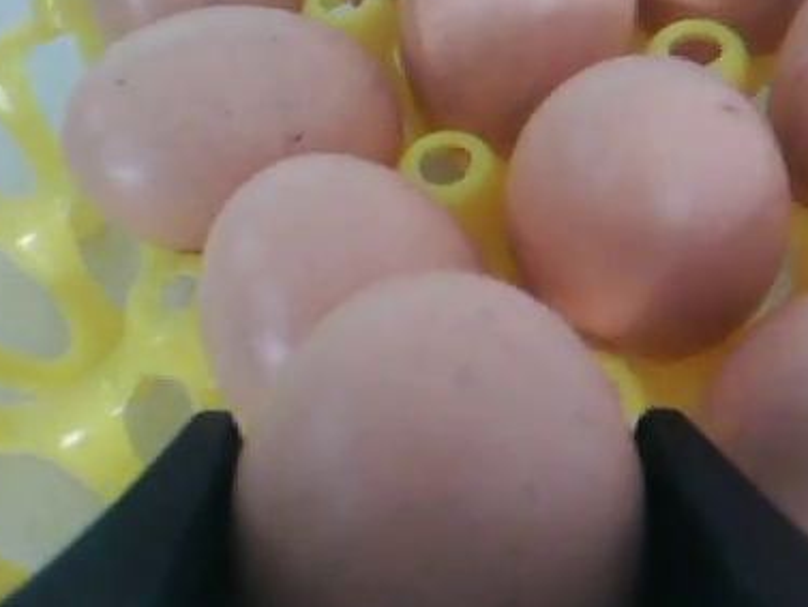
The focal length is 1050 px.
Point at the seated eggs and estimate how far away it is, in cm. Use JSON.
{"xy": [646, 198], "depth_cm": 14.3}
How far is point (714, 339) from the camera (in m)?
0.150
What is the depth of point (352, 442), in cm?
9.3
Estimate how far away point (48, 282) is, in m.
0.209
